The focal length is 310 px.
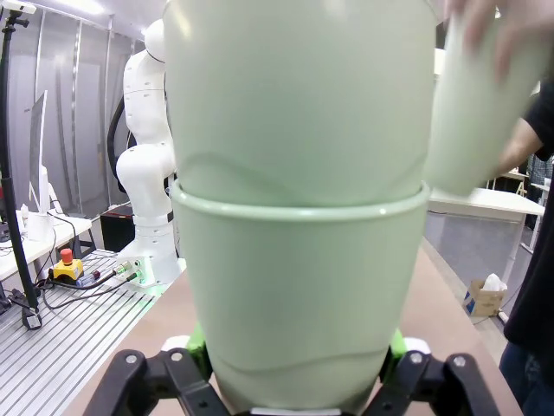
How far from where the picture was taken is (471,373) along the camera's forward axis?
0.08 metres

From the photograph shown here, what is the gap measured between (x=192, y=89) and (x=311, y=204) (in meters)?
0.04

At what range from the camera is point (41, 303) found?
0.67 metres

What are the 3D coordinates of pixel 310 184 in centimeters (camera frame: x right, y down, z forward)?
(0.7, -0.7, 6.3)

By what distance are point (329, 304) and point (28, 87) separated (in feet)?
11.63

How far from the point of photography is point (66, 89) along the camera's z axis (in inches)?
108.34

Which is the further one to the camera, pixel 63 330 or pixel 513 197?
pixel 513 197

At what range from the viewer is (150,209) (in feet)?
2.59

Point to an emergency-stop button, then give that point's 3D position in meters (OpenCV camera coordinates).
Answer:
[64,258], at (-0.635, 0.121, 0.778)

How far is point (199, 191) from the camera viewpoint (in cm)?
7.1

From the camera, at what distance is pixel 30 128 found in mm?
824

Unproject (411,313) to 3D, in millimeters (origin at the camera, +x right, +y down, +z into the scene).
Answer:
(260, 182, 541)

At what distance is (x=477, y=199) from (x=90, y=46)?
4273mm

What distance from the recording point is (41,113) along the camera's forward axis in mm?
685

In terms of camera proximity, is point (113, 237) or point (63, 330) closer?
point (63, 330)

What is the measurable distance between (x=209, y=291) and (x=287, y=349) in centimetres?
2.6

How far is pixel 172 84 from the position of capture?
0.221 feet

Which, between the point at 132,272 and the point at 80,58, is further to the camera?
the point at 80,58
